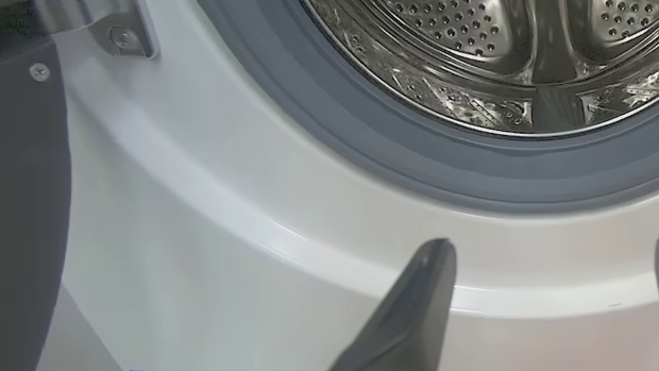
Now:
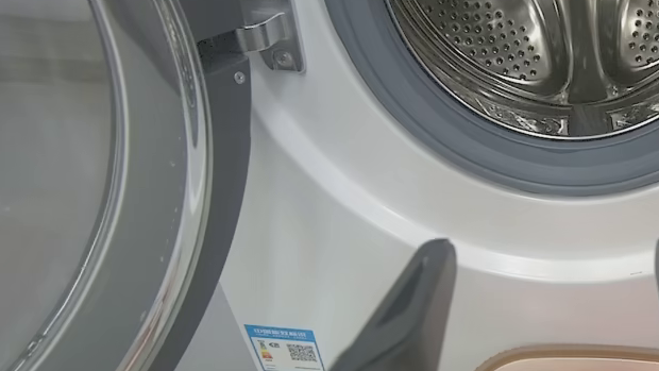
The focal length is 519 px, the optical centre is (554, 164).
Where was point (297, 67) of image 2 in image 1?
[145, 51]
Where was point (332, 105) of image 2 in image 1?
[204, 103]
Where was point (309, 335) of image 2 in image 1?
out of view
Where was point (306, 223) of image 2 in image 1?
[187, 255]
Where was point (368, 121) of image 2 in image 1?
[256, 123]
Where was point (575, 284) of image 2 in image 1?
[539, 318]
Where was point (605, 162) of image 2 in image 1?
[575, 172]
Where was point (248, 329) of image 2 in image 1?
out of view
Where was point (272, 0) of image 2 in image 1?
out of view
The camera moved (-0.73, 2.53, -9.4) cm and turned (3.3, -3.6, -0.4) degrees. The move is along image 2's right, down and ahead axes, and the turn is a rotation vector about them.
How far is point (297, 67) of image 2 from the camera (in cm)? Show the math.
In image 1: (145, 51)
Lens distortion: too large to triangulate
Depth by eye ≈ 36.8 cm
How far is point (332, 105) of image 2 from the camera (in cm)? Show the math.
In image 1: (204, 103)
Lens distortion: too large to triangulate
Depth by eye ≈ 38.7 cm
